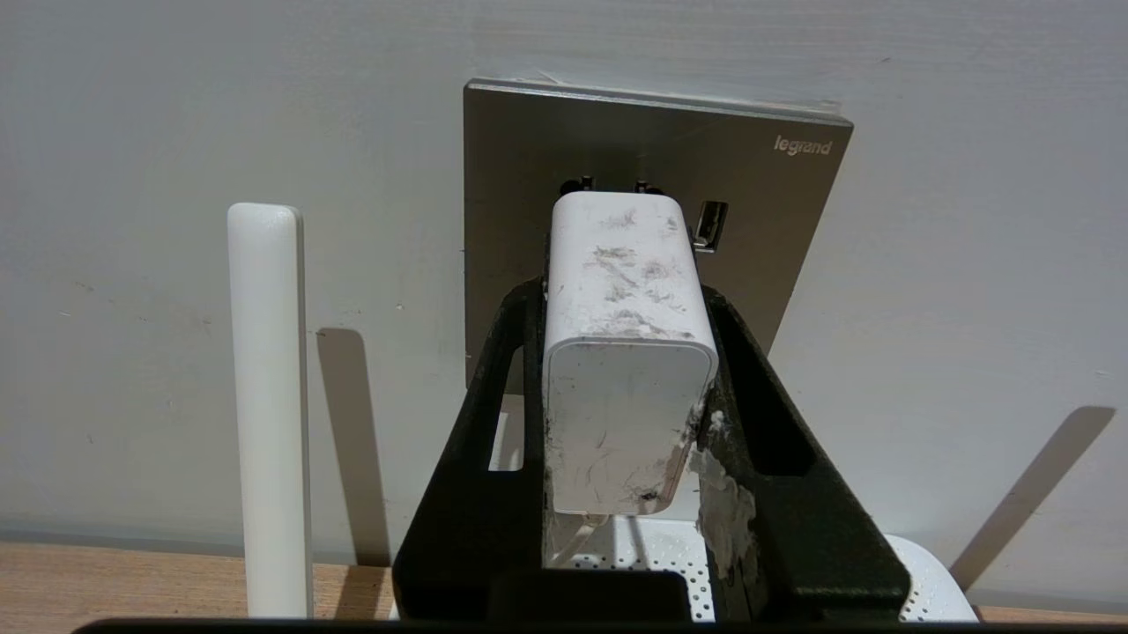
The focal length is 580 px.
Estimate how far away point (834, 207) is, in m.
0.15
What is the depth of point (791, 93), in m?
0.13
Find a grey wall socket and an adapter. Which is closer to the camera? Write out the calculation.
Grey wall socket: at (766, 230), depth ≈ 14.4 cm
Adapter: at (627, 353), depth ≈ 10.2 cm
Comparison: 10.2 < 14.4
Answer: adapter
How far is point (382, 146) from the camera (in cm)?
14.1
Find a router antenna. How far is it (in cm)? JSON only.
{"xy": [263, 395], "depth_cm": 12.1}
